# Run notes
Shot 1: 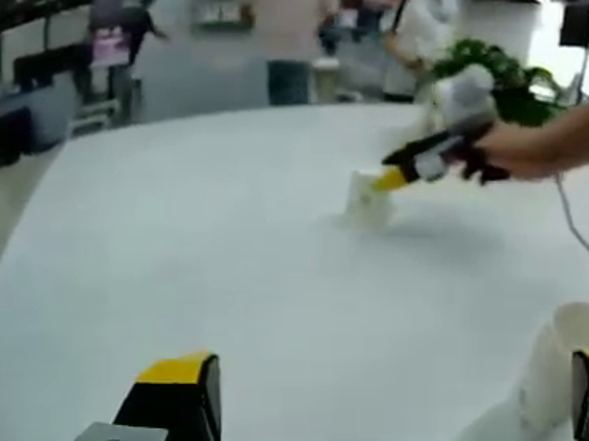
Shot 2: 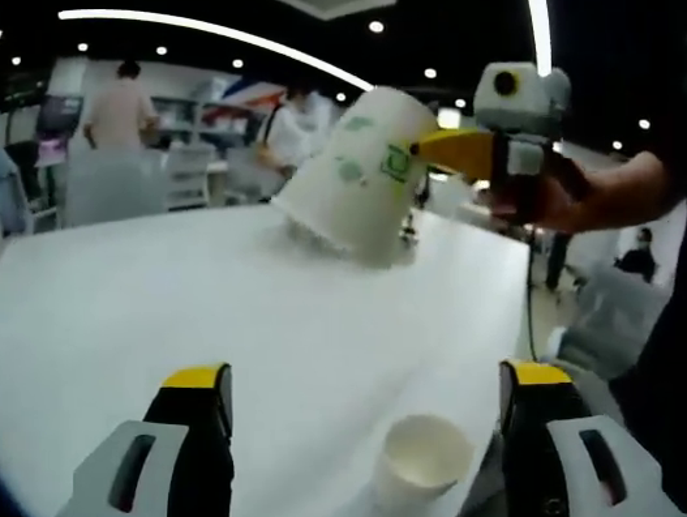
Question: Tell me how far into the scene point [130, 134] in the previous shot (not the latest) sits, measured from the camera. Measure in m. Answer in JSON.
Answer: {"answer_m": 0.908}

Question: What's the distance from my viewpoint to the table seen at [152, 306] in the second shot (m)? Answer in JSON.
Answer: {"answer_m": 0.425}

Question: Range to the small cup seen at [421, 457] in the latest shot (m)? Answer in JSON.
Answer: {"answer_m": 0.161}

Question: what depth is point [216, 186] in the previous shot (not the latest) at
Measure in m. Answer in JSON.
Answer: {"answer_m": 0.598}

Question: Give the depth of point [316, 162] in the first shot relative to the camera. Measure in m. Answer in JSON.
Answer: {"answer_m": 0.695}

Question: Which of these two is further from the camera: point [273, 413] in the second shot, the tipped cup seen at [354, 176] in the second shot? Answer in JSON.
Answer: {"answer": "point [273, 413] in the second shot"}

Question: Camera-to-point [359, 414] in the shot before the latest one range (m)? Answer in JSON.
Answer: {"answer_m": 0.237}

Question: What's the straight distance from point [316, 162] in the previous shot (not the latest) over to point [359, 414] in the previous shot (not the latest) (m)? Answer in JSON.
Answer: {"answer_m": 0.535}

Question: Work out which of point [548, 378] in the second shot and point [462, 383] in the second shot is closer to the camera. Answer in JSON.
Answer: {"answer": "point [548, 378] in the second shot"}

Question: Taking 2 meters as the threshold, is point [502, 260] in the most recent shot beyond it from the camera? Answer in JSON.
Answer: {"answer": false}

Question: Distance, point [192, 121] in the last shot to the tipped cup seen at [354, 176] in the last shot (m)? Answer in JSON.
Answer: {"answer_m": 5.257}

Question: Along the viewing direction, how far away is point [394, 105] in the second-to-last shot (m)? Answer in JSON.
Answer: {"answer_m": 1.289}

